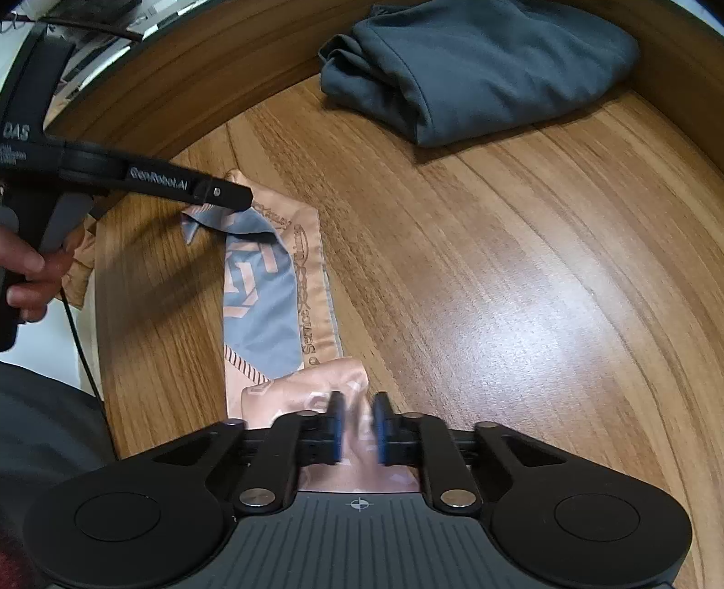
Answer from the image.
[INFO] the wooden table located at (x=499, y=295) observed depth: 183 millimeters.
[INFO] the spot at pixel (x=565, y=411) → the wooden table located at (x=499, y=295) length: 75 millimeters.
[INFO] the spot at pixel (x=406, y=184) depth from viewpoint: 228 millimeters.
[INFO] front-most of the spot at pixel (x=395, y=219), the spot at pixel (x=565, y=411): The spot at pixel (x=565, y=411).
[INFO] estimated 3D distance, the spot at pixel (x=395, y=219) to the spot at pixel (x=220, y=243): 131 millimeters.
[INFO] depth of the spot at pixel (x=590, y=269): 176 millimeters.
[INFO] real distance the spot at pixel (x=414, y=453) to the spot at pixel (x=590, y=269): 166 millimeters.
[INFO] the spot at pixel (x=651, y=223) rearward offset from the spot at pixel (x=414, y=453): 91 millimeters.
